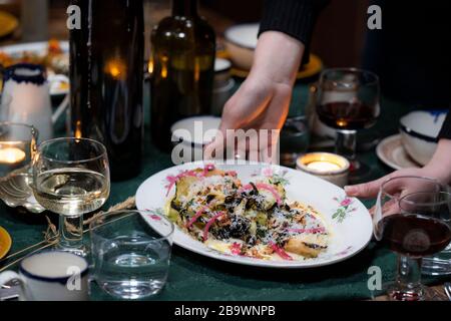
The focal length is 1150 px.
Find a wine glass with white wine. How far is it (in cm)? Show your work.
Location: (71, 185)
Endpoints: (70, 137), (72, 252)
Apparent span = √((72 - 70)² + (252 - 137)²) = 115 px
Physical span ≈ 13.0 cm
Depth = focal length · physical span / apparent span = 1150 · 13.0 / 115 = 130.0 cm
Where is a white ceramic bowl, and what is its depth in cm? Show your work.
Location: (421, 133)
Endpoints: (415, 161), (426, 111)
Apparent span = √((426 - 415)² + (161 - 111)²) = 51 px
Physical span ≈ 7.0 cm
Depth = focal length · physical span / apparent span = 1150 · 7.0 / 51 = 157.8 cm
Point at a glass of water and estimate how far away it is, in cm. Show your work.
Location: (131, 253)
Endpoints: (129, 298), (133, 211)
Apparent span = √((133 - 129)² + (298 - 211)²) = 87 px
Physical span ≈ 9.3 cm
Depth = focal length · physical span / apparent span = 1150 · 9.3 / 87 = 122.9 cm
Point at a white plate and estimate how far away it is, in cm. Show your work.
Location: (295, 190)
Endpoints: (136, 194), (371, 226)
Apparent span = √((371 - 136)² + (226 - 194)²) = 237 px
Physical span ≈ 28.8 cm
Depth = focal length · physical span / apparent span = 1150 · 28.8 / 237 = 139.7 cm
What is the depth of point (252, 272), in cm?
129.5
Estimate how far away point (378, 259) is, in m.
1.343
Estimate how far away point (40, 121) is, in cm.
155.5
